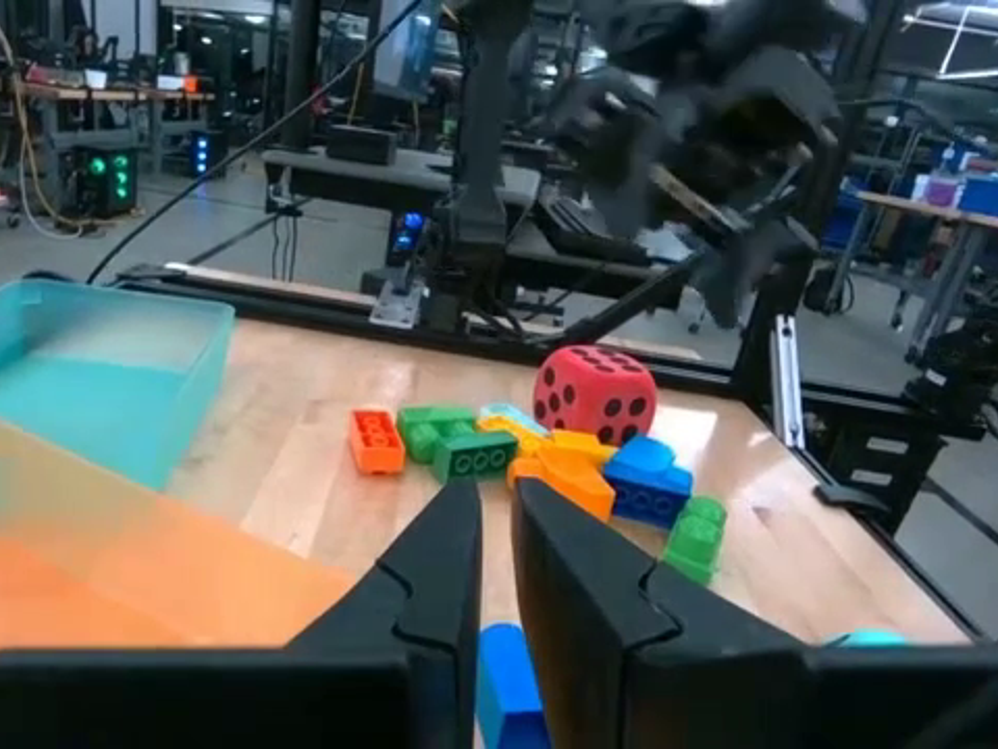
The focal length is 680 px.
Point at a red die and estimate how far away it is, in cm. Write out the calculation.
Position in the image: (593, 390)
Opposite edges: (535, 378), (656, 408)
Span in pixels = √((656 - 535)² + (408 - 378)²) = 125 px
Actual span ≈ 10.5 cm
Depth = focal length · actual span / span in pixels = 680 · 10.5 / 125 = 57.1 cm
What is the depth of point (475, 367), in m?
0.735
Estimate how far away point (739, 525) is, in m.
0.512
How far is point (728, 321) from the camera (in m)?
0.404
